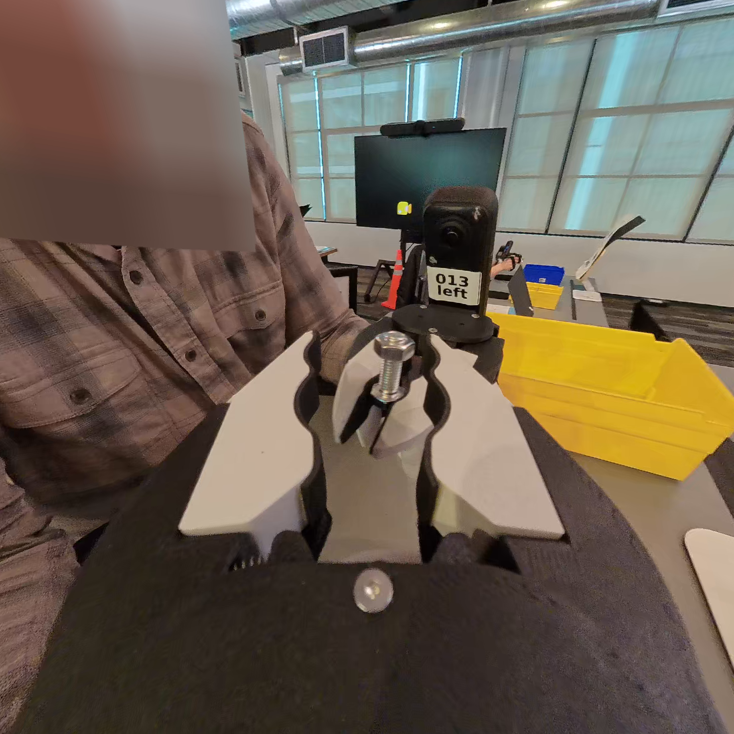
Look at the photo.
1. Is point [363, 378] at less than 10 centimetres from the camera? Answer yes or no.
No
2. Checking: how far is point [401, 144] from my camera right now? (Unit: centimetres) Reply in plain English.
The estimated depth of point [401, 144] from the camera is 347.2 centimetres.
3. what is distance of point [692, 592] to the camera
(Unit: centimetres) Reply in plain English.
The depth of point [692, 592] is 27.0 centimetres.
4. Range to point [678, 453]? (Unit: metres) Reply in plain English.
In this image, the depth of point [678, 453] is roughly 0.351 metres.
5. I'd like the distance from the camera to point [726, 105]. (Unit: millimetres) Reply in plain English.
In this image, the depth of point [726, 105] is roughly 3330 millimetres.
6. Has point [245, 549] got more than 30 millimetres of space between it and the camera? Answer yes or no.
Yes
